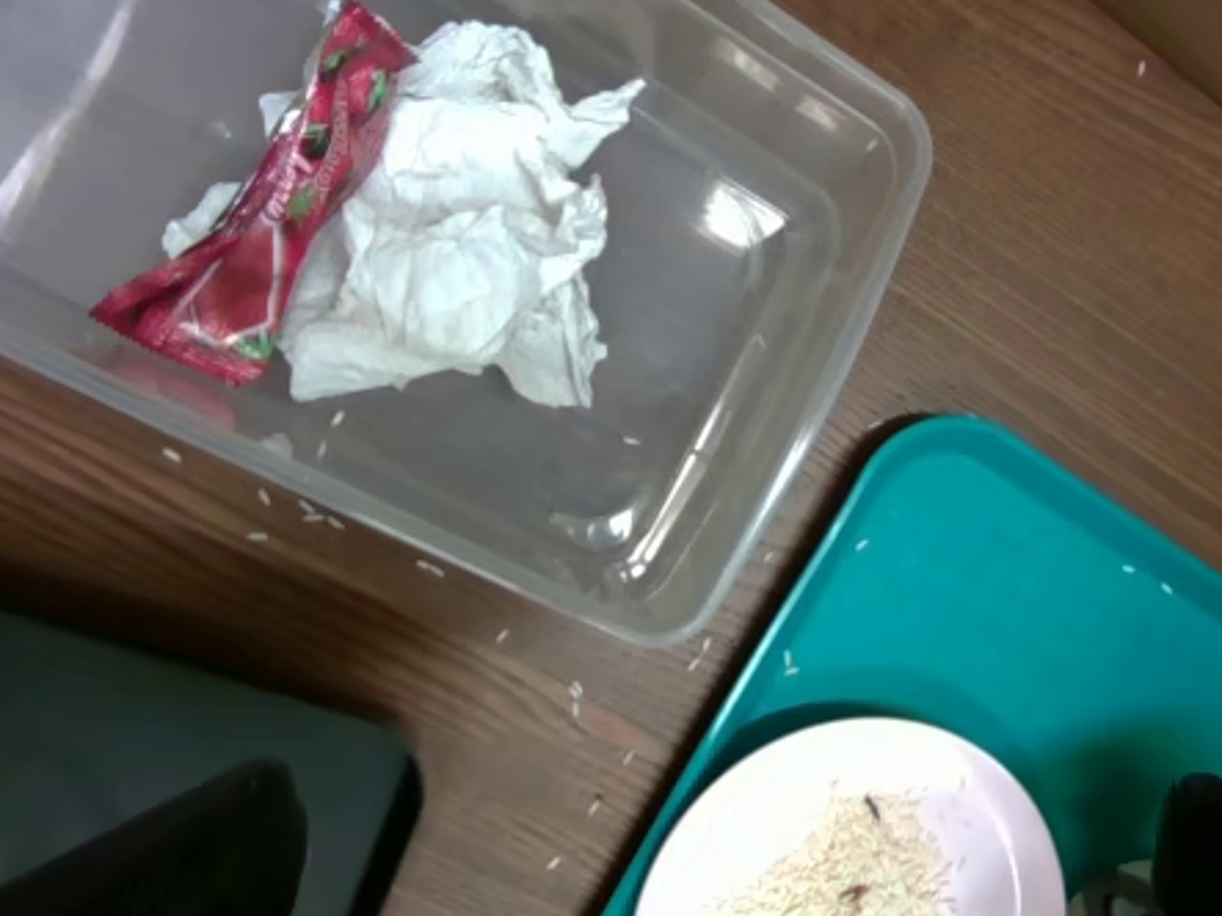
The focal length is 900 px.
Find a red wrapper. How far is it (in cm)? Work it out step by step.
Pixel: (199, 310)
Edges: (166, 355), (412, 54)
Span in the image = sqrt((412 - 166)**2 + (355 - 54)**2) = 389 px
Physical span ~ 12.9 cm
Depth = focal length * physical span / span in the image = 900 * 12.9 / 389 = 29.8 cm
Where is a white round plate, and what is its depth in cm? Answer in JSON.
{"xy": [746, 823], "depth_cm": 36.6}
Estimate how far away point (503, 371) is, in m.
0.343
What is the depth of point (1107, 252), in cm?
40.8
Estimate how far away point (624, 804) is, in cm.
36.3
